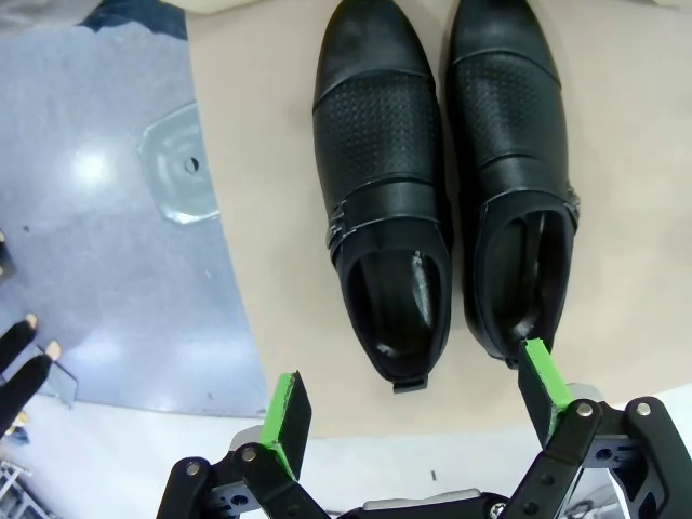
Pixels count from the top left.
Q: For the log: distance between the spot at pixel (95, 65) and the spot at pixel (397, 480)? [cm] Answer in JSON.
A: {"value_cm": 221.2}
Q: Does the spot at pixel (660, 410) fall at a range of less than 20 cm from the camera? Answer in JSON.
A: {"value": true}
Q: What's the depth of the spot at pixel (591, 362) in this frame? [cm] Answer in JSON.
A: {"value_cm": 35.0}
